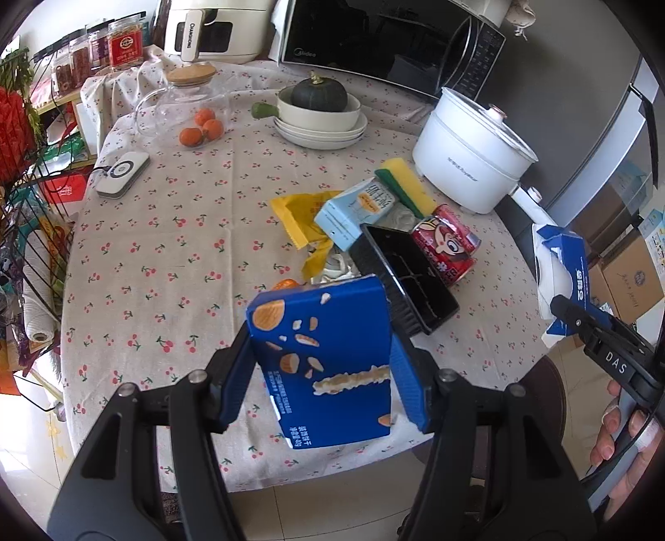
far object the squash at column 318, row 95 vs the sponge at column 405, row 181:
The squash.
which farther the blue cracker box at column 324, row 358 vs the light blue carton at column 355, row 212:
The light blue carton.
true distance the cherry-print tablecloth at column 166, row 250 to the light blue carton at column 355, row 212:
214 mm.
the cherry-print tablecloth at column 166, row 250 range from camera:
254 mm.
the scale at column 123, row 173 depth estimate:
278 mm.
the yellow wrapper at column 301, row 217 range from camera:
266 mm.
